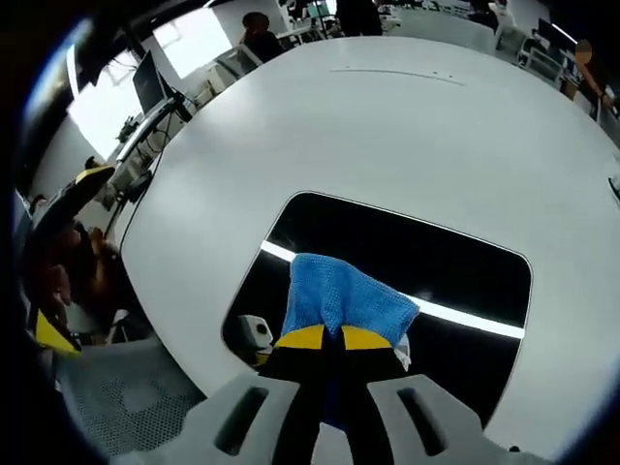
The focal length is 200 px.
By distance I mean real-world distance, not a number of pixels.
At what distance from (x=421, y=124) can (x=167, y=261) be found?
0.376m

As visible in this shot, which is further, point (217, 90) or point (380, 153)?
point (217, 90)

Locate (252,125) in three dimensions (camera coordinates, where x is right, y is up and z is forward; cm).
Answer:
(-11.9, 19.2, 30.5)

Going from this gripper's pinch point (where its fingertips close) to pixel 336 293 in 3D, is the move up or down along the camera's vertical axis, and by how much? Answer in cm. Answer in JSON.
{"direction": "up", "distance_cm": 2.0}

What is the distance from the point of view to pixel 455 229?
0.140m

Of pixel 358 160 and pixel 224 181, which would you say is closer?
pixel 358 160

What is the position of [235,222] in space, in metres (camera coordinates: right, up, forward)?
(-0.090, 0.014, 0.204)

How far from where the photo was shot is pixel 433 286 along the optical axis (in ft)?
0.408

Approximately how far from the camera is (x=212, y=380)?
0.433 ft

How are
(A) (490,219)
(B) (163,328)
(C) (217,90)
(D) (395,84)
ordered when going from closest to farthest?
(A) (490,219) < (B) (163,328) < (D) (395,84) < (C) (217,90)

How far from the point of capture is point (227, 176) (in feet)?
0.817

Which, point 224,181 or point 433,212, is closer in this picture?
point 433,212

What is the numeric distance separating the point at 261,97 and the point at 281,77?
0.449 ft

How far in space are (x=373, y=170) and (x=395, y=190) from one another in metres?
0.033

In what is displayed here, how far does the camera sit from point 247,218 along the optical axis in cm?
20.1

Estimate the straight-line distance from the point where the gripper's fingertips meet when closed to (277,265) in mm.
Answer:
66

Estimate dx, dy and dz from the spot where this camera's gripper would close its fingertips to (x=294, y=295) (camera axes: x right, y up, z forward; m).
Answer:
(-0.028, 0.016, 0.001)

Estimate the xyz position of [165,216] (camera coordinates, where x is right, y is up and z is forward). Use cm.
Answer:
(-25.5, 3.1, 26.4)

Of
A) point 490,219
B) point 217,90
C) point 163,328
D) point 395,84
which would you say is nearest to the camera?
point 490,219

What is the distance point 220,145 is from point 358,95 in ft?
0.828

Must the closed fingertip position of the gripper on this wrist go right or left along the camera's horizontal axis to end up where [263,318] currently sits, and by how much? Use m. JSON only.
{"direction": "left", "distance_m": 0.055}

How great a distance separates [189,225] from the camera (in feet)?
0.749

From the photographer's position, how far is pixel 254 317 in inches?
5.85

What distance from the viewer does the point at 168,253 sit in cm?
22.0

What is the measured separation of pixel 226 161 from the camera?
0.270 m

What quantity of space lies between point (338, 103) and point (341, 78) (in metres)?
0.127

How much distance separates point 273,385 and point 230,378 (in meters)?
0.121
